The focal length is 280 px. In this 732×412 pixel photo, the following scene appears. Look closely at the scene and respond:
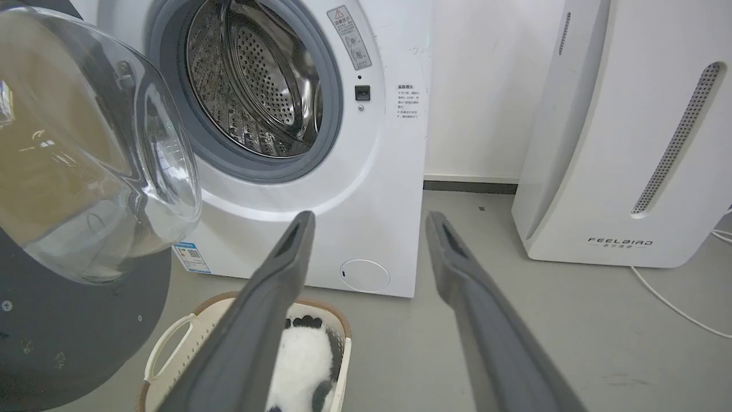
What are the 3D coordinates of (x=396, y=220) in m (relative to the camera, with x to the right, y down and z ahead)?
(0.058, 0.032, 0.519)

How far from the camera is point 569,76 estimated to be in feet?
1.78

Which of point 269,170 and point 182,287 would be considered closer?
point 269,170

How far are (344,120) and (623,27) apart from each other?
0.46m

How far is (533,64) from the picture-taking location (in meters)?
0.76

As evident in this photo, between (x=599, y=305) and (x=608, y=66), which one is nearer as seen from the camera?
(x=608, y=66)

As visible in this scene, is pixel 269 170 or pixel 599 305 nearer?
pixel 269 170

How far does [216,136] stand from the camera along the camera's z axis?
0.57 metres

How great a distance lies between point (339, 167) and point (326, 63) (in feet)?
0.55

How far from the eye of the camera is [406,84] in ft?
1.25

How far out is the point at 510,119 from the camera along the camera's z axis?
33.56 inches

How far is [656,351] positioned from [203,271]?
3.401 ft

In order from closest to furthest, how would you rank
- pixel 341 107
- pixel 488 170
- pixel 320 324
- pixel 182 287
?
pixel 341 107
pixel 320 324
pixel 182 287
pixel 488 170

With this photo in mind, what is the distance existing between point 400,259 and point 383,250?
41mm

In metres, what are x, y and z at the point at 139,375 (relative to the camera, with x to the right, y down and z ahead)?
(-0.464, 0.356, 0.558)

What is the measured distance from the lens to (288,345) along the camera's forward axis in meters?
0.46

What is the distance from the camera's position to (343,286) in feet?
2.18

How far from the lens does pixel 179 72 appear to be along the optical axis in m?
0.50

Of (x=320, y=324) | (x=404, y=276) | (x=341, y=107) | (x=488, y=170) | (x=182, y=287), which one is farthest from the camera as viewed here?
(x=488, y=170)

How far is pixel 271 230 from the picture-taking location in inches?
23.30

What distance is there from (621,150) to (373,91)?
49.3 cm

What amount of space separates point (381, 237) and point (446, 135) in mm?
526

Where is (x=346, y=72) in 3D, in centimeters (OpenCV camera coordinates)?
(-2.6, -18.8, 40.5)
